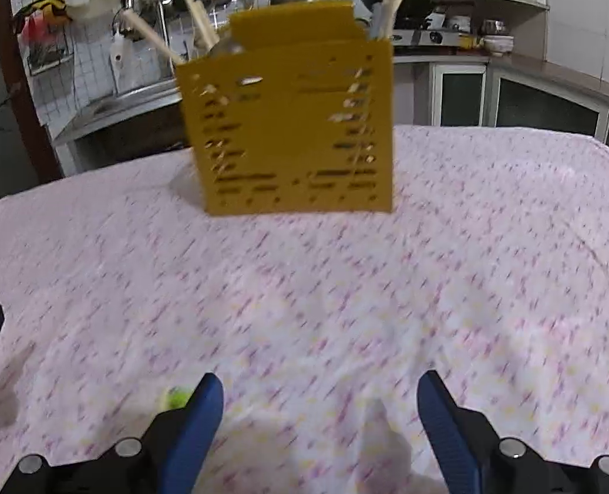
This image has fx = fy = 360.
Operator: Depth reading at the spot at (54, 97)?
Robot: 110.2 cm
Operator: Depth reading at the spot at (443, 412)?
Robot: 9.0 cm
Operator: Depth reading at the spot at (35, 257)?
Robot: 28.4 cm
Operator: Depth reading at the spot at (458, 73)?
Robot: 117.1 cm
Operator: Depth reading at the spot at (397, 210)?
Robot: 27.0 cm
Operator: Depth reading at the spot at (195, 314)?
Robot: 20.3 cm
Operator: Tell me if the spot at (552, 403) is nearer to the camera than 6.4 cm. (Y/N)
Robot: N
Operator: Could you work out the distance between the spot at (195, 314) and the spot at (443, 412)?
Robot: 15.3 cm
